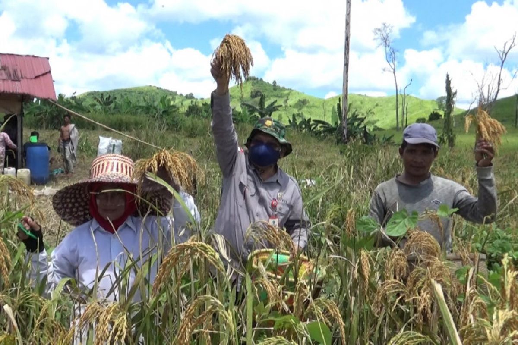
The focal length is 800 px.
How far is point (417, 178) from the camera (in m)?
4.17
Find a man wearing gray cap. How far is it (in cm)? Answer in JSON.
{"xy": [434, 186], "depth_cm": 415.0}
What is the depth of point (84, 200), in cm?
379.8
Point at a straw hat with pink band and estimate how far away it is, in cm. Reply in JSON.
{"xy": [99, 173], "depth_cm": 364.6}
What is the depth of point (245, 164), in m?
4.25
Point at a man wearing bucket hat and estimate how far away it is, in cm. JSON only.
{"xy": [253, 178], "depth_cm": 423.1}
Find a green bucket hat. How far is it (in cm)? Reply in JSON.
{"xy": [272, 131], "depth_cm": 424.9}
